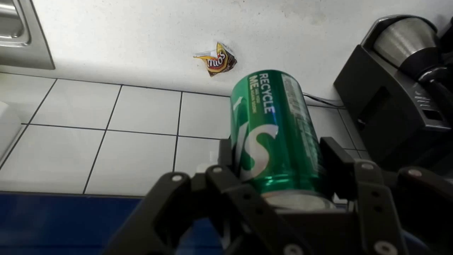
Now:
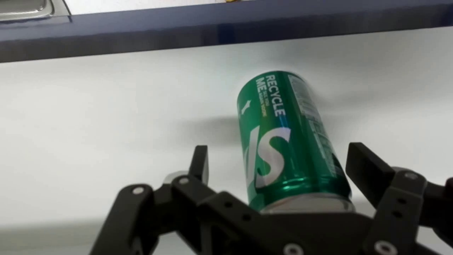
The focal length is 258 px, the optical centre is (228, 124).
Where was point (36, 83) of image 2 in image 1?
out of view
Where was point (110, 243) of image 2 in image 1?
on the gripper
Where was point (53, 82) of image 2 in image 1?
out of view
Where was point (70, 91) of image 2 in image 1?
out of view
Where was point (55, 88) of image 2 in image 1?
out of view
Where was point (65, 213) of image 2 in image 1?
out of view
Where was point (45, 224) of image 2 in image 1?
out of view
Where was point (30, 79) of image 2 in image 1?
out of view
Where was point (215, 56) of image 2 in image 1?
out of view
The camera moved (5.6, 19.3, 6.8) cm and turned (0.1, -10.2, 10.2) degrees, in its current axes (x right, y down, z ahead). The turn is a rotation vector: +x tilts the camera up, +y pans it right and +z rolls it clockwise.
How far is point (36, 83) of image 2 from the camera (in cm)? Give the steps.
Same point in image 1: out of view, so can't triangulate
Depth by eye ≈ 18.7 cm
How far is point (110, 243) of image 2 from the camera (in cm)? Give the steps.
Same point in image 1: it moves with the camera, so can't triangulate
Depth by eye ≈ 8.0 cm
